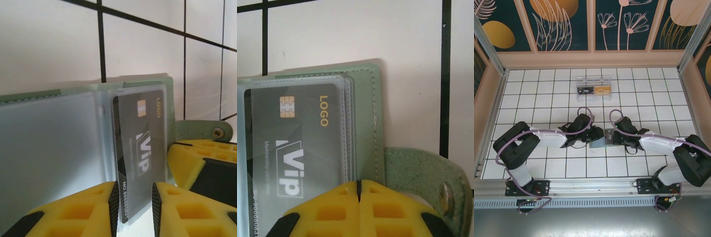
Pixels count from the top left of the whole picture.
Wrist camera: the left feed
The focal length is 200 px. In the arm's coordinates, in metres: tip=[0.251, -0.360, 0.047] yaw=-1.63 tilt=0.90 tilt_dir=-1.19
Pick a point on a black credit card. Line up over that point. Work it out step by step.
Black credit card: at (141, 143)
Where the gripper would land: (94, 173)
Gap right in the picture ≈ 0.038 m
Gap up in the picture ≈ 0.012 m
Picture right, in the arm's axes = (cos(yaw), sin(yaw)) = (cos(-1.63), sin(-1.63)) = (-0.059, -0.998)
Picture up, in the arm's axes = (-sin(yaw), cos(yaw)) = (0.998, -0.059)
Move = gap right × picture right + gap up × picture up = 0.038 × (-0.059, -0.998) + 0.012 × (0.998, -0.059) = (0.010, -0.039) m
New position = tip + move = (0.251, -0.360) + (0.010, -0.039) = (0.261, -0.399) m
Distance to move = √(0.010² + (-0.039)²) = 0.040 m
Lined up to begin with (within 0.02 m)? 0.040 ≥ 0.02, so no
